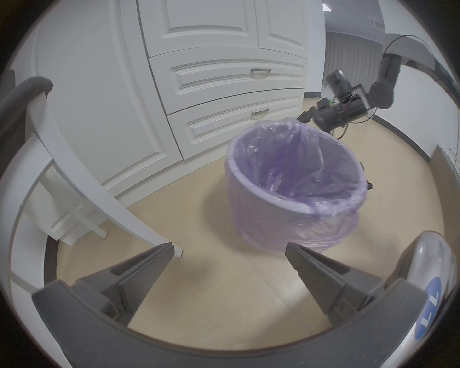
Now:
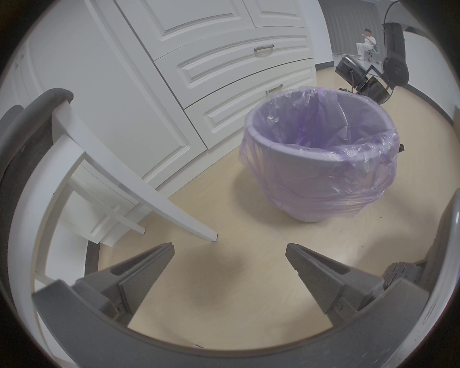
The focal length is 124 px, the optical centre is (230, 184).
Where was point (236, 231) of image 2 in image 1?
[202, 249]
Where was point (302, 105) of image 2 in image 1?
[284, 140]
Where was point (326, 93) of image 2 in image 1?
[309, 132]
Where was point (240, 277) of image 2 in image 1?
[203, 295]
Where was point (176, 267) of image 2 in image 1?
hidden
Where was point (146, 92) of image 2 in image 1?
[132, 88]
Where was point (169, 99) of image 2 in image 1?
[154, 101]
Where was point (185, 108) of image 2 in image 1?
[168, 115]
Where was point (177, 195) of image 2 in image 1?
[144, 202]
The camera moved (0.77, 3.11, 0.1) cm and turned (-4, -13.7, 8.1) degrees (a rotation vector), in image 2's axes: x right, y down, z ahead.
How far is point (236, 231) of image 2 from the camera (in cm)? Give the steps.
Match in image 1: (202, 249)
Lens distortion: too large to triangulate
Depth: about 33.7 cm
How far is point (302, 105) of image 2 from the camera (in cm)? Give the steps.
Match in image 1: (284, 140)
Lens distortion: too large to triangulate
Depth: about 21.5 cm
